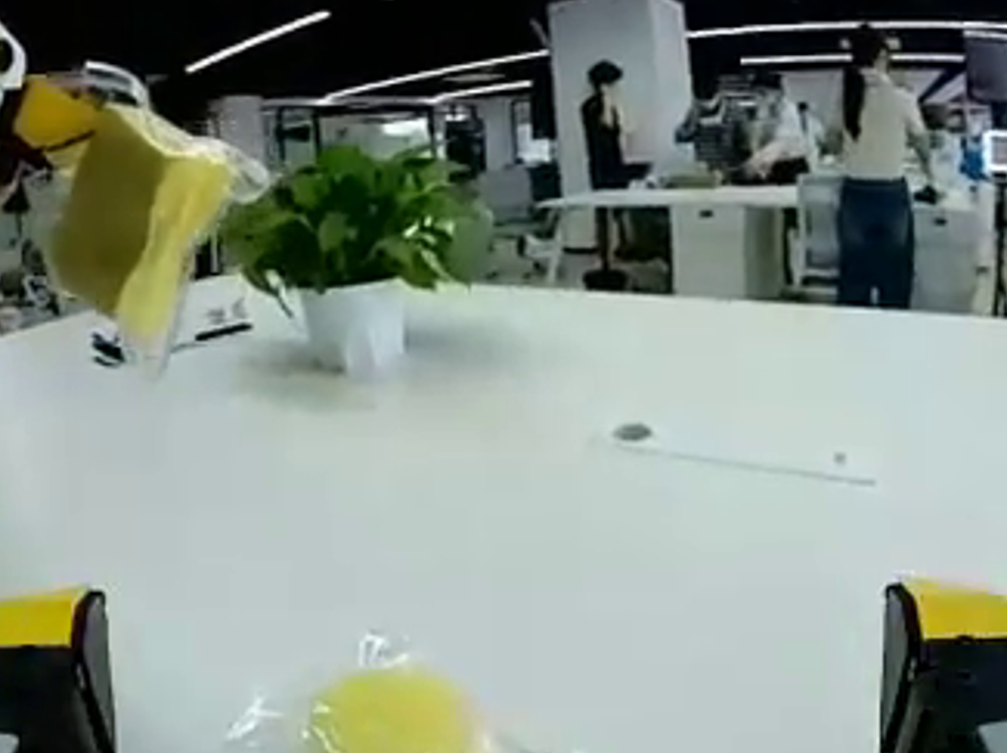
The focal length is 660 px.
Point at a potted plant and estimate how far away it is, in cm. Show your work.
Pixel: (357, 227)
Edges: (301, 298), (447, 168)
Span in pixels = √((447 - 301)² + (298 - 168)²) = 195 px
True span ≈ 27.3 cm
Depth = focal length × true span / span in pixels = 660 × 27.3 / 195 = 92.4 cm
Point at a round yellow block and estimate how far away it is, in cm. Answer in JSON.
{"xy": [391, 732], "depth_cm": 24.9}
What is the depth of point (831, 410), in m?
0.625
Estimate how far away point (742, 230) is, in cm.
294.4
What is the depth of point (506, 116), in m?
5.722
